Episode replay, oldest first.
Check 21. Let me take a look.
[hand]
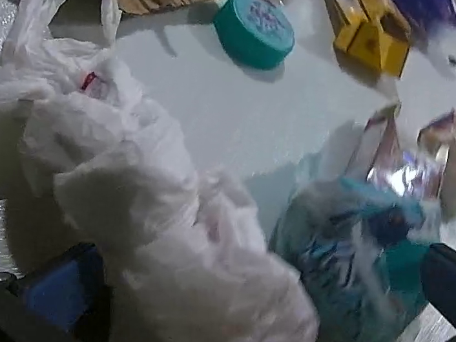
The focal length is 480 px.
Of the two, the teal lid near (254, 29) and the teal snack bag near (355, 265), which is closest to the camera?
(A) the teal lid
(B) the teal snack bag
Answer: B
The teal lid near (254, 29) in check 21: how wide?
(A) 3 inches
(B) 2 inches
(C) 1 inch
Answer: B
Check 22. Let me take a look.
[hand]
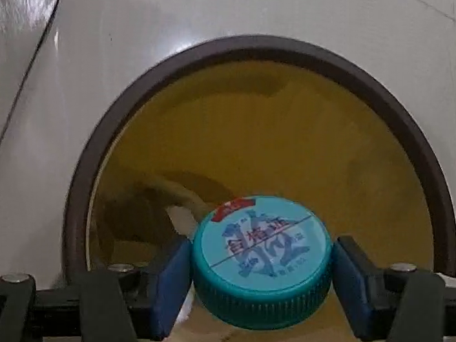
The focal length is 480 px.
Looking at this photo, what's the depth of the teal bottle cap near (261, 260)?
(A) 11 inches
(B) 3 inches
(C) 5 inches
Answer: C
